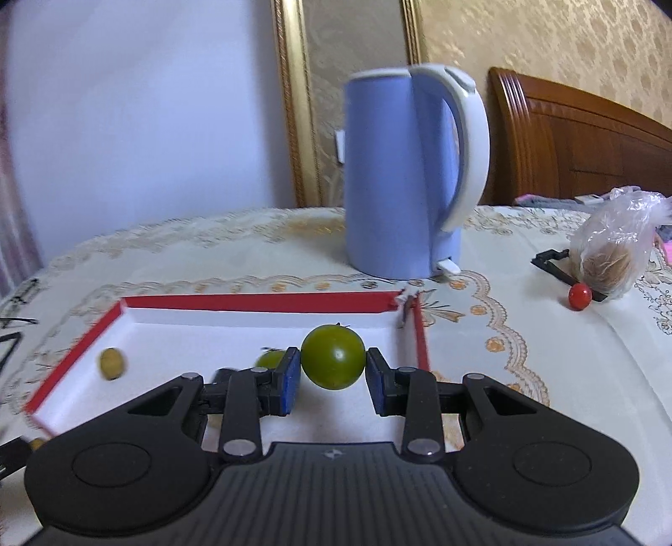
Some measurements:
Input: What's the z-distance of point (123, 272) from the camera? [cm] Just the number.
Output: 46.0
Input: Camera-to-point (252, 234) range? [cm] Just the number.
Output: 52.9
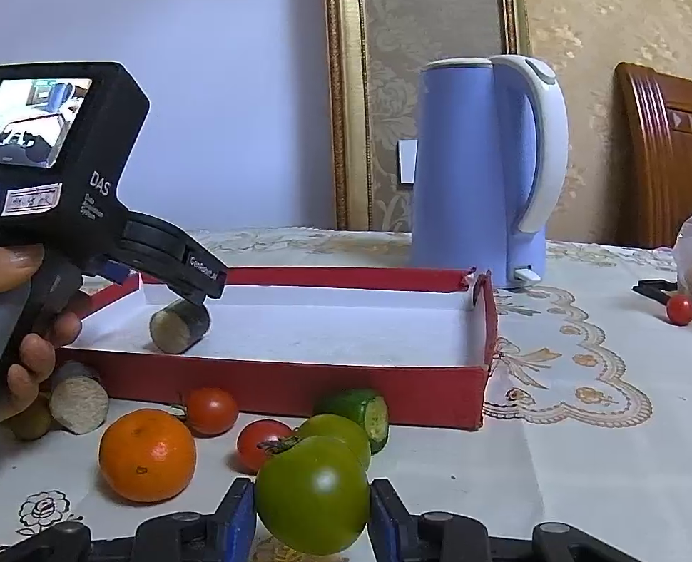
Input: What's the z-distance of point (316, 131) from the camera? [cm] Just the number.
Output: 113.1
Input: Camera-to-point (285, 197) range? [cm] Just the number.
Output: 116.5
